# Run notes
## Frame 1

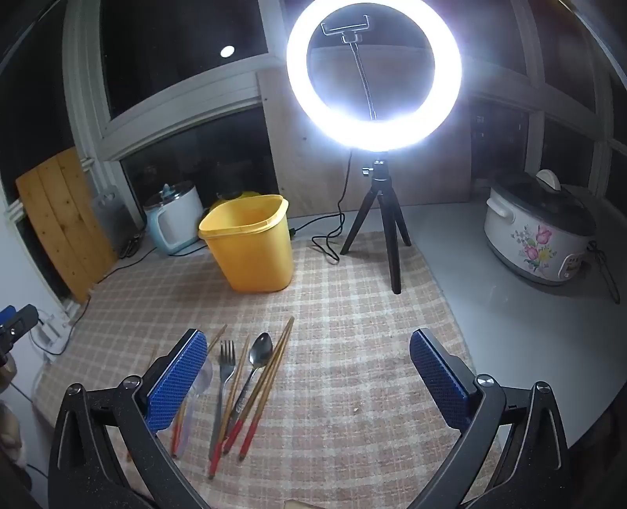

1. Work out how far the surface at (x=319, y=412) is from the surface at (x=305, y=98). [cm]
About 44.2 cm apart.
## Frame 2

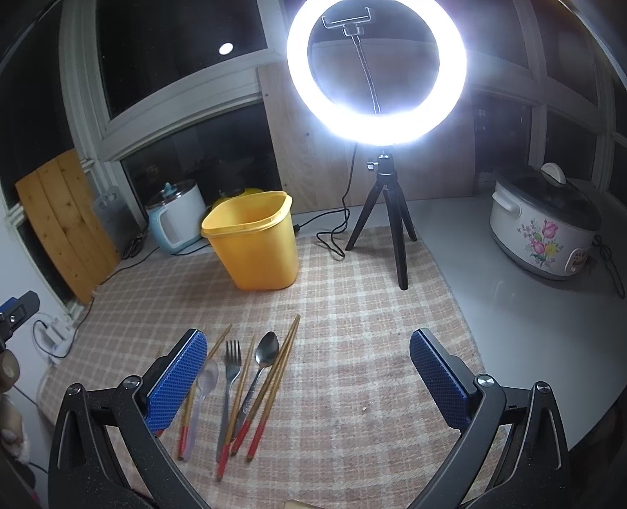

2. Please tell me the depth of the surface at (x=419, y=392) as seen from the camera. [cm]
The depth is 23.4 cm.
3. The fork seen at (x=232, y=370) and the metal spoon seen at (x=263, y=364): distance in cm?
approx 4.7 cm
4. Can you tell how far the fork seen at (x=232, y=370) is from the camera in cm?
Close to 30.4 cm.
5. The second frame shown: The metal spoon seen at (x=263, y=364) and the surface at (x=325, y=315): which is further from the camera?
That's the surface at (x=325, y=315).
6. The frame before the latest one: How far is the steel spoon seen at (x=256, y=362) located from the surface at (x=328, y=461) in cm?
roughly 17.0 cm
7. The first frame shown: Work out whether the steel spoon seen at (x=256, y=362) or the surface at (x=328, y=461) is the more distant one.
The steel spoon seen at (x=256, y=362) is the more distant one.
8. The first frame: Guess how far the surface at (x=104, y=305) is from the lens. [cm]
46.1 cm or so.
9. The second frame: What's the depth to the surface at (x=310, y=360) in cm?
Maybe 30.4 cm.
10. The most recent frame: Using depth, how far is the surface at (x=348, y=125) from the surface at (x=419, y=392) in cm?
Estimated: 36.8 cm.
